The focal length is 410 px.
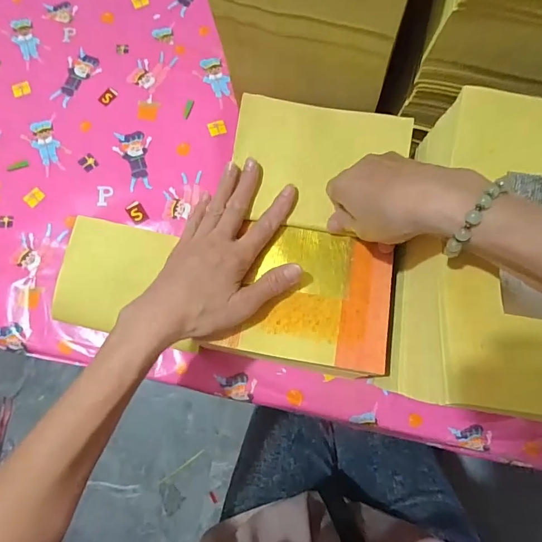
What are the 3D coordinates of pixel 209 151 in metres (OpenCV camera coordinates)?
(-0.073, -0.142, 0.485)

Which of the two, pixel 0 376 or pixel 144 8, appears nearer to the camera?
pixel 144 8

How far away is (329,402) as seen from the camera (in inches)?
16.94

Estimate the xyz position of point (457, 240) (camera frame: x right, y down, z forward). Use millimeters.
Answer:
(111, -18, 241)

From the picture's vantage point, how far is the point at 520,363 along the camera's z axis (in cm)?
24.5

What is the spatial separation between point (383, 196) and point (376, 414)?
0.258 metres

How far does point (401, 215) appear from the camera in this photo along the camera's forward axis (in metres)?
0.261

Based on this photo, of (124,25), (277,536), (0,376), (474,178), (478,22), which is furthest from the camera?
(0,376)

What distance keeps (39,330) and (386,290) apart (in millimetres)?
365

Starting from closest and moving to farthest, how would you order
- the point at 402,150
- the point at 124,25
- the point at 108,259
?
the point at 402,150 → the point at 108,259 → the point at 124,25

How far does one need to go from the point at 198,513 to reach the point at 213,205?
39.76 inches

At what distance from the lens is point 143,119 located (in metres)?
0.496

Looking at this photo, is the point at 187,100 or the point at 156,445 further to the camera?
the point at 156,445

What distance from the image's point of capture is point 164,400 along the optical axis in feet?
3.679

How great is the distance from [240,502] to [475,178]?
0.516m

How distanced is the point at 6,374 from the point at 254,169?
45.62 inches

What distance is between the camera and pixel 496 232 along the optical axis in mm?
239

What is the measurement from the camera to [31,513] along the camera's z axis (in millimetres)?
263

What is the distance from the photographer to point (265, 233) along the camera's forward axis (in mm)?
352

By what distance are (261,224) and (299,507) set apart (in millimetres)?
356

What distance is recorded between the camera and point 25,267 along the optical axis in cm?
45.1

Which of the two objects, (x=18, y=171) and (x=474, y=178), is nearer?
(x=474, y=178)

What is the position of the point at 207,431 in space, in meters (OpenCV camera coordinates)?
(-0.176, 0.446, 1.126)
